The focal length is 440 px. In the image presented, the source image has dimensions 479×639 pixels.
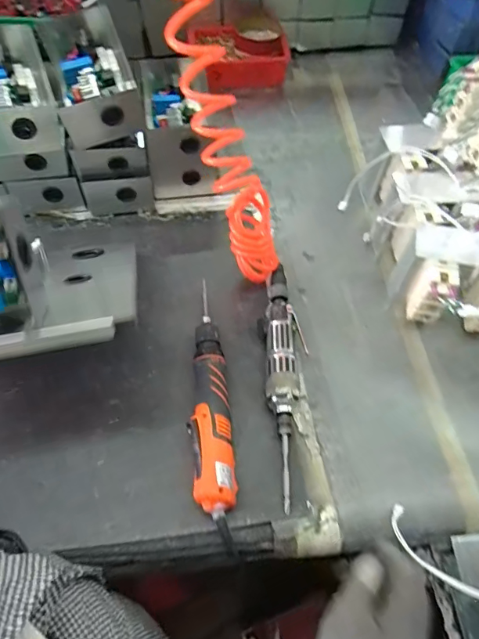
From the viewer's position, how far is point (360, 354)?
23.93 inches

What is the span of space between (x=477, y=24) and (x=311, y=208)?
0.548m

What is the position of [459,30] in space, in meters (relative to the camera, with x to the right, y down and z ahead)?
(0.442, -0.582, 0.892)

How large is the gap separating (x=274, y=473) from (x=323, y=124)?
692 mm

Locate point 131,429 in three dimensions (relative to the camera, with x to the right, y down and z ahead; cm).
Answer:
(-13.3, 13.5, 54.6)

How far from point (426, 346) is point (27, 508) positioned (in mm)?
543

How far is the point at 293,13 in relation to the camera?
94.9cm

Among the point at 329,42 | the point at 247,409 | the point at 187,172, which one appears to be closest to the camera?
the point at 247,409

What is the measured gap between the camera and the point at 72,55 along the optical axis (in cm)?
62.3

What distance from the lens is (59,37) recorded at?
67.5cm

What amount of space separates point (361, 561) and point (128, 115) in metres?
0.591

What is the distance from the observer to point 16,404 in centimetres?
56.0

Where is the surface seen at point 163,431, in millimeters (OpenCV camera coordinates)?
(-94, 137, 545)

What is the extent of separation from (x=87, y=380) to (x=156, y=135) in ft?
1.181

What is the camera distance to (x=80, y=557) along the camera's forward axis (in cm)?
47.1

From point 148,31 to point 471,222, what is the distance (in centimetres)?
72.1

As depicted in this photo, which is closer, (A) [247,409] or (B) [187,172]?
(A) [247,409]

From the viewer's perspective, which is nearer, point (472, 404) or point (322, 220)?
point (472, 404)

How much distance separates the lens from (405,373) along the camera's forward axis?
0.597 metres

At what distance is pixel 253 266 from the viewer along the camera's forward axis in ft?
2.025

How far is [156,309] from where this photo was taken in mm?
642

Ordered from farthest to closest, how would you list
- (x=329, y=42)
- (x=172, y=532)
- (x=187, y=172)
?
1. (x=329, y=42)
2. (x=187, y=172)
3. (x=172, y=532)

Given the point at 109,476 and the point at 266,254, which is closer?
the point at 109,476
